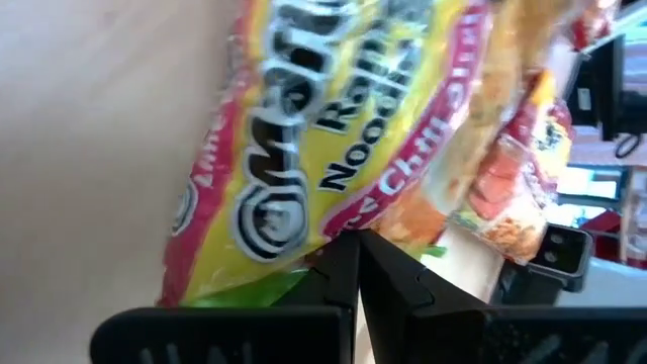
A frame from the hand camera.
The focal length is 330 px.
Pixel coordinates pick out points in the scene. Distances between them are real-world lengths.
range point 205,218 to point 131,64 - 4.1 cm
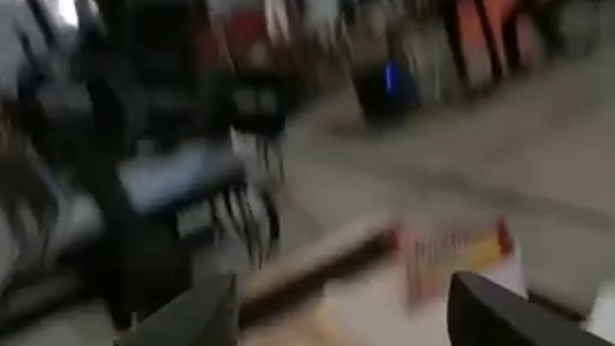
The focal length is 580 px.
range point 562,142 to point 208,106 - 326.5 cm
